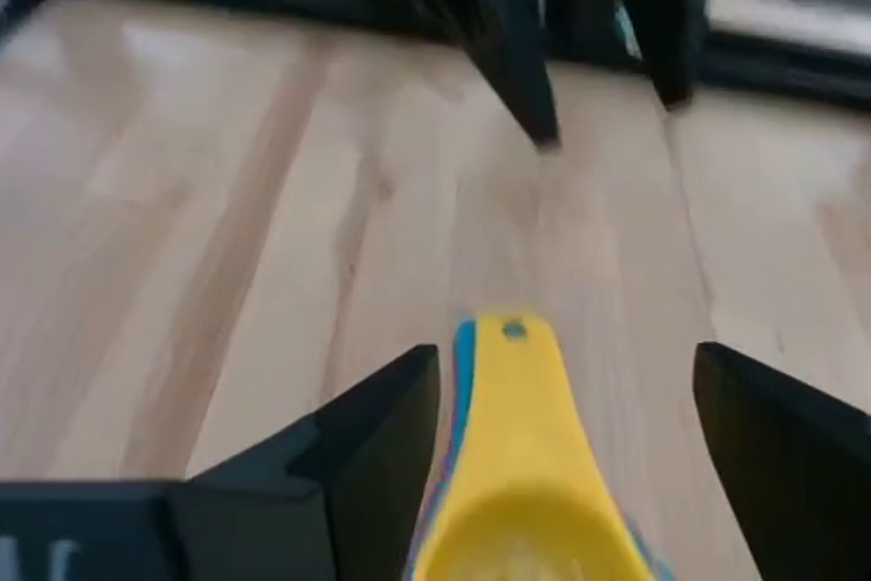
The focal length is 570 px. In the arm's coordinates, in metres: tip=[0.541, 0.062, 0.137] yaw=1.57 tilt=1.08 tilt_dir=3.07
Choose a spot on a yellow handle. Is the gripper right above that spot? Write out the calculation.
Yellow handle: pixel (508, 408)
Going straight down, the gripper lands at: (513, 494)
Error right in the image: about -0.002 m
Error up in the image: about 0.028 m
Image right, in the arm's axes = (cos(yaw), sin(yaw)) = (cos(1.57), sin(1.57)) = (0.001, 1.000)
Image up, in the arm's axes = (-sin(yaw), cos(yaw)) = (-1.000, 0.001)
Move = error right * image right + error up * image up = -0.002 * (0.001, 1.000) + 0.028 * (-1.000, 0.001) = (-0.028, -0.002) m
New position = tip + move = (0.541, 0.062) + (-0.028, -0.002) = (0.513, 0.060) m
Length of the move = sqrt((-0.028)^2 + (-0.002)^2) = 0.028 m
Lined up (within 0.02 m)? 0.028 >= 0.02, so no
